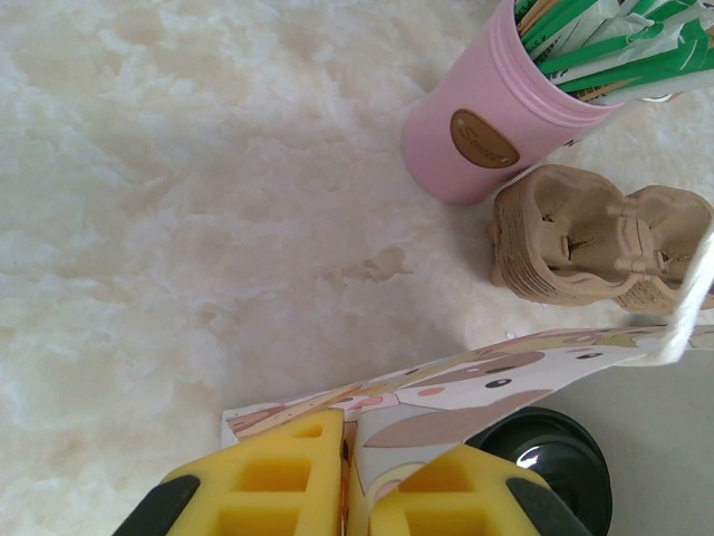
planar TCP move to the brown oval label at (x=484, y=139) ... right by 0.094 metres, then up by 0.020 metres
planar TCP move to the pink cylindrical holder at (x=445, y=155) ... right by 0.073 metres, then up by 0.002 metres
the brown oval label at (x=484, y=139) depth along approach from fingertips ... 0.253 metres
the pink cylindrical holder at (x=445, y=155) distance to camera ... 0.349 metres
